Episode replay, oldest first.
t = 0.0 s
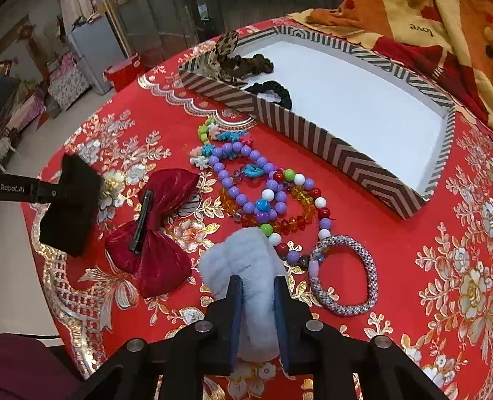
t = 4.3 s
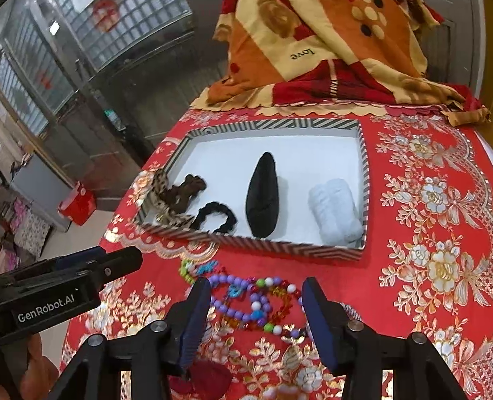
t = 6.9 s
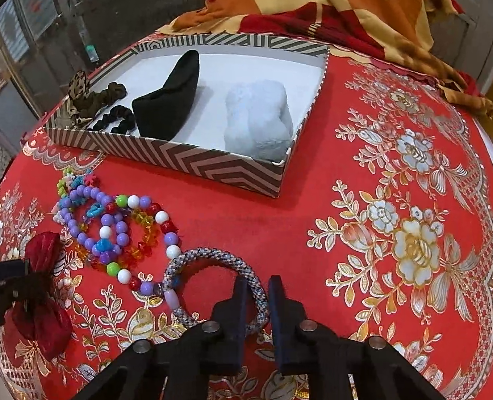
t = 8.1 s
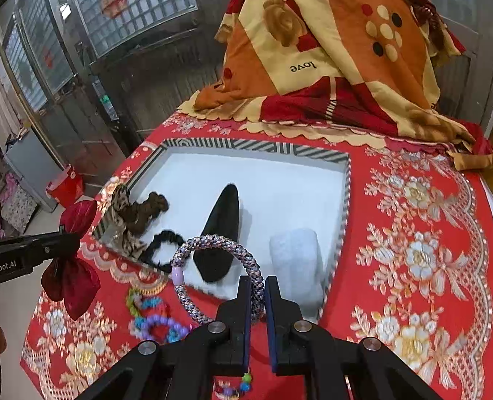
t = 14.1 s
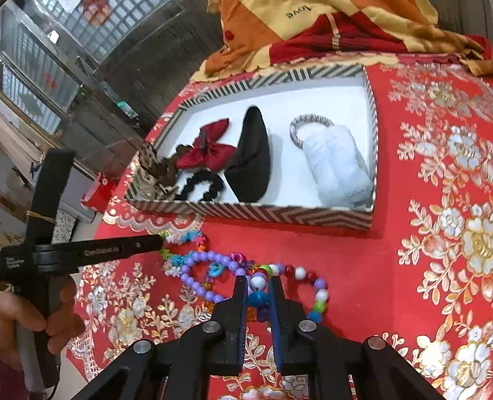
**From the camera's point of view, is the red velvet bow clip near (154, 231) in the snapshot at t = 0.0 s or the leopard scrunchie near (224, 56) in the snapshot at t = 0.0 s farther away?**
the leopard scrunchie

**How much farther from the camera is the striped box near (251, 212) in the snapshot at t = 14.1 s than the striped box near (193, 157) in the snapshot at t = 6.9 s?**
5.6 centimeters

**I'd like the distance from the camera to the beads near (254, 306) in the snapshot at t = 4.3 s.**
20.8 centimeters

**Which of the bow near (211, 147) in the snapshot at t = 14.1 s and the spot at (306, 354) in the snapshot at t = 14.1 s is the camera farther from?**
the bow near (211, 147) in the snapshot at t = 14.1 s

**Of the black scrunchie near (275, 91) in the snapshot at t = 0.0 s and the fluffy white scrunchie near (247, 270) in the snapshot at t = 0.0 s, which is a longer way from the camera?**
the black scrunchie

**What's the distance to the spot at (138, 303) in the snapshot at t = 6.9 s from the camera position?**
12.2 centimeters

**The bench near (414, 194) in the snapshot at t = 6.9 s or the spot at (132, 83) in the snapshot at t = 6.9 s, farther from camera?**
the spot at (132, 83) in the snapshot at t = 6.9 s

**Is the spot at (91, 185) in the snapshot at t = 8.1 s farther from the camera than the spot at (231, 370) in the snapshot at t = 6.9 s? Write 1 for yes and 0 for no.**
1

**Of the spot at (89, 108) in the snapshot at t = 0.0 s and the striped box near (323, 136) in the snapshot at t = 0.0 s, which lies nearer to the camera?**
the striped box near (323, 136) in the snapshot at t = 0.0 s

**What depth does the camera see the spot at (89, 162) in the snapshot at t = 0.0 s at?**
25.1 centimeters

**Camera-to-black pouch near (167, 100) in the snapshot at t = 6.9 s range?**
16.0 centimeters

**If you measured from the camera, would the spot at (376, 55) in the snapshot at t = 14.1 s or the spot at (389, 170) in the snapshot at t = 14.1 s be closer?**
the spot at (389, 170) in the snapshot at t = 14.1 s

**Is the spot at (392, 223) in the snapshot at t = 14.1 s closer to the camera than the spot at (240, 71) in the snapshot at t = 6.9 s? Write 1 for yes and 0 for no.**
1

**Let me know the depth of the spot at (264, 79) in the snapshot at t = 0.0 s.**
27.5 centimeters

